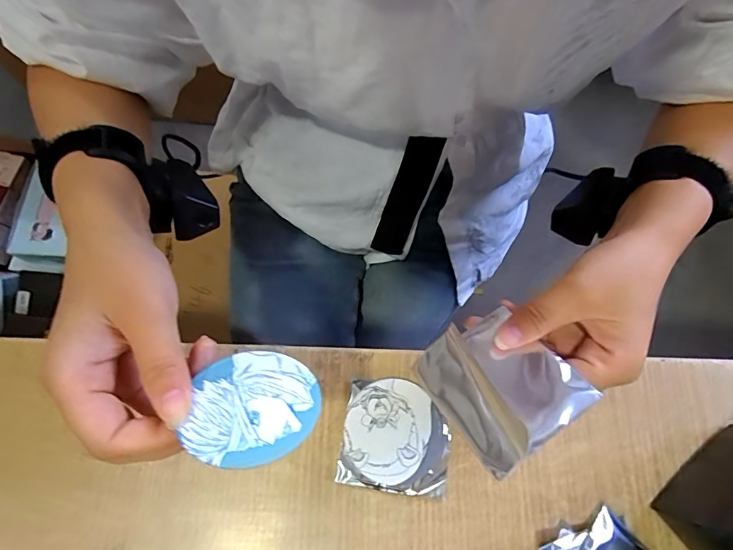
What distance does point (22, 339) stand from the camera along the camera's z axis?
0.993 ft

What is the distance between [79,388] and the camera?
0.584 ft

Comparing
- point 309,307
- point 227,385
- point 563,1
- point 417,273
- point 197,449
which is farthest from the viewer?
point 417,273

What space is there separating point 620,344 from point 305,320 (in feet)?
0.909

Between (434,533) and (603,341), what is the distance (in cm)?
15.4

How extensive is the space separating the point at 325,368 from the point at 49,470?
189 mm

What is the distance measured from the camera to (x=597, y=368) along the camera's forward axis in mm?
222

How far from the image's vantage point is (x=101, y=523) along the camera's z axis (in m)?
0.268

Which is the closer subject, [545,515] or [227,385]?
[227,385]

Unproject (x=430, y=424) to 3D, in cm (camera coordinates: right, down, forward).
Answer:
(4.1, 9.7, 27.9)

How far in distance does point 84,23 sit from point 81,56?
0.020m

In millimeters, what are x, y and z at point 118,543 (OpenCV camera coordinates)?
(-151, 164, 264)

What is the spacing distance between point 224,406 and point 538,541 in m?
0.209

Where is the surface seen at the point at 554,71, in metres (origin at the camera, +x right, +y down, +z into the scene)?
(0.120, -0.130, 0.277)

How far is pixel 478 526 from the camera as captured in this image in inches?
10.53

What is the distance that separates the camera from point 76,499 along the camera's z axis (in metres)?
0.273

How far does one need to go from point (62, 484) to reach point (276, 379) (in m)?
0.186

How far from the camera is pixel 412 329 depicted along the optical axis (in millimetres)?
490

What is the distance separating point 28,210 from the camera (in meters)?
0.804

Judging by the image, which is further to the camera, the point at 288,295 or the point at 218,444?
the point at 288,295

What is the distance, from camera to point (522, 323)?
23.1cm

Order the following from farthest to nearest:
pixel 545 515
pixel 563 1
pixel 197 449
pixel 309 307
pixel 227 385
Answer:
pixel 309 307 > pixel 545 515 > pixel 563 1 > pixel 227 385 > pixel 197 449

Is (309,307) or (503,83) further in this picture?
(309,307)
